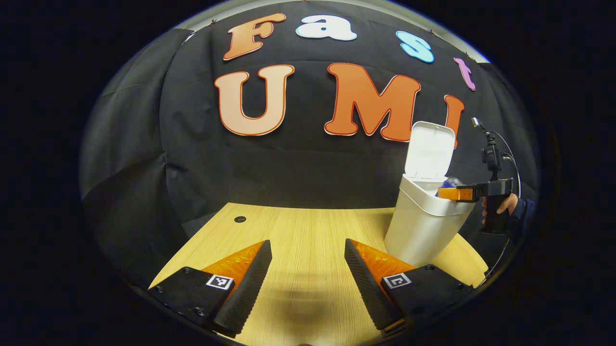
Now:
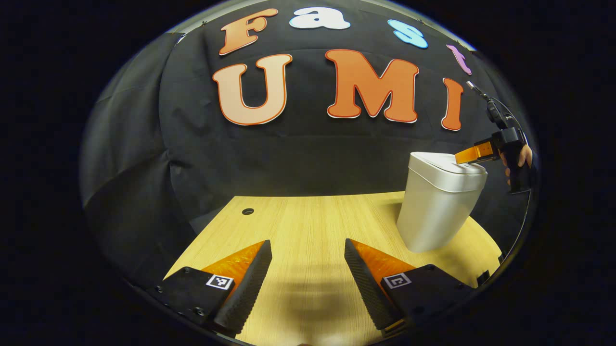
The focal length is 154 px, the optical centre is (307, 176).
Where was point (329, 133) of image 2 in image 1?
[325, 148]
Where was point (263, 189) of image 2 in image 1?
[256, 198]
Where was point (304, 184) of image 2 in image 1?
[297, 196]
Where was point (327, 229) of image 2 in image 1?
[316, 242]
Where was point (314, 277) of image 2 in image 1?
[299, 286]
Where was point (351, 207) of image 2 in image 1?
[340, 221]
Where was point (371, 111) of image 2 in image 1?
[368, 129]
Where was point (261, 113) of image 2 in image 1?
[259, 125]
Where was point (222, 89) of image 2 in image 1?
[223, 96]
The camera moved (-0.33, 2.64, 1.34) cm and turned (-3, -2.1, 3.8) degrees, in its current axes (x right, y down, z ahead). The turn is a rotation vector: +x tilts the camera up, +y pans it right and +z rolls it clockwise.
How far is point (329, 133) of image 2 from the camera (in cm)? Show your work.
In image 1: (325, 148)
Lens distortion: too large to triangulate
Depth ≈ 50.2 cm
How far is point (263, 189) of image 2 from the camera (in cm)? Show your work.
In image 1: (256, 198)
Lens distortion: small
Corrected for the turn = (256, 198) rotated by (3, 2.1, -3.8) degrees = (264, 193)
Shift in y = 193 - 189 = 4 px, too small to triangulate
Depth ≈ 64.3 cm
